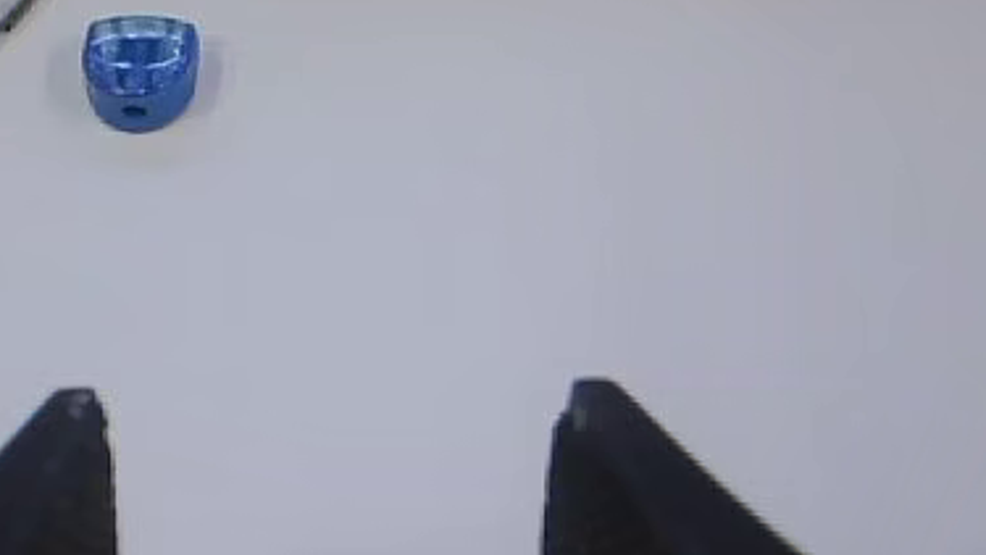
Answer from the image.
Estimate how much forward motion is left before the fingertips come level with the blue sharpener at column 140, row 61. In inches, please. around 11.8 in
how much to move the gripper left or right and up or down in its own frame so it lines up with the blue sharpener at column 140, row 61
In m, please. left: 0.055 m, down: 0.076 m
